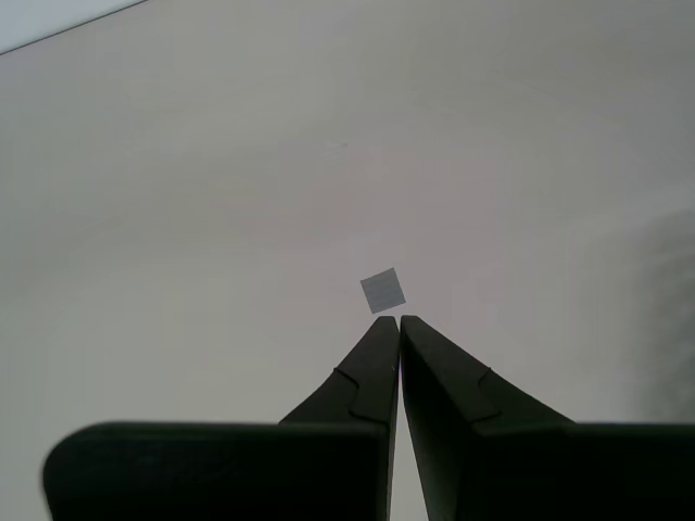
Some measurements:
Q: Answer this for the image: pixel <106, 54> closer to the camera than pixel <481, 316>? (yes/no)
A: No.
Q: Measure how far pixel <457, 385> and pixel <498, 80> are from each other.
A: 298 mm.
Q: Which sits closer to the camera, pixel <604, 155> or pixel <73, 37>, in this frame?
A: Pixel <604, 155>.
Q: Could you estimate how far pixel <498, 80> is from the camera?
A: 307 mm.
